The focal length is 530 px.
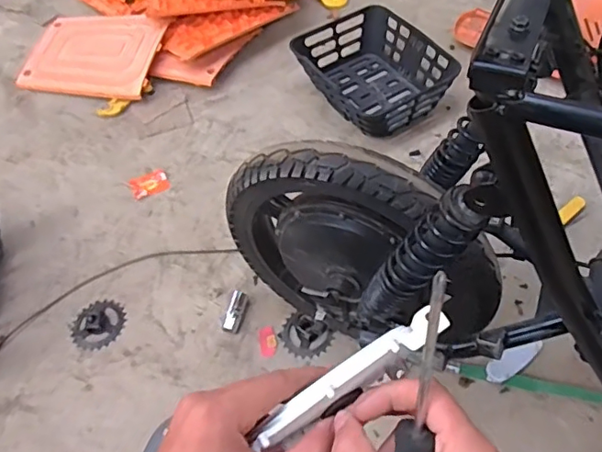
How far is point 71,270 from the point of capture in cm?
104.4

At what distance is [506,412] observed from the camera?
80.1cm

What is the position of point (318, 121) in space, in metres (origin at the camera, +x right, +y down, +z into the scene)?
(0.044, -0.238, 1.202)

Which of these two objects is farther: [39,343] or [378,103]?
[378,103]

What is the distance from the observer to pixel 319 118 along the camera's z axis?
121.3 cm

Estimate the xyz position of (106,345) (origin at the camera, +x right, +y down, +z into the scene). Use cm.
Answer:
(-31.4, 19.3, 94.9)

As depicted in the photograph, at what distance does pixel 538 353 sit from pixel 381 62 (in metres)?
0.76

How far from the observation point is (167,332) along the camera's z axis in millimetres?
951

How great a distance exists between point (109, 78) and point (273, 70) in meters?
0.38

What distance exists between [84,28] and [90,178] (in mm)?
478

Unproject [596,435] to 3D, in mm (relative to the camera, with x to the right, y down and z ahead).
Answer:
(435, 306, 764)

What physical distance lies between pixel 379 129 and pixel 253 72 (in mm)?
401

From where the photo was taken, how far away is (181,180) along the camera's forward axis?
114.0 cm

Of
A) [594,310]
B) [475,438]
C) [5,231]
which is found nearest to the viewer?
[475,438]

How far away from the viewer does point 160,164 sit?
46.03 inches

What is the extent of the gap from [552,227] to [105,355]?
0.78 m

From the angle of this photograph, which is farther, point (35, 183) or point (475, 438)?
point (35, 183)

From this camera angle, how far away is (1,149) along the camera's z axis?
1214 mm

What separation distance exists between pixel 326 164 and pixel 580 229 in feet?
2.04

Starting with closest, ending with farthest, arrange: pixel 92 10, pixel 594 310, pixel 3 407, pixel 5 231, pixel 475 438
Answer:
1. pixel 475 438
2. pixel 594 310
3. pixel 3 407
4. pixel 5 231
5. pixel 92 10

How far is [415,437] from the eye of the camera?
299 mm

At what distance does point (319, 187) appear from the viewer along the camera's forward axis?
611 mm

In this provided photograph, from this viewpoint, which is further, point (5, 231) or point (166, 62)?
point (166, 62)
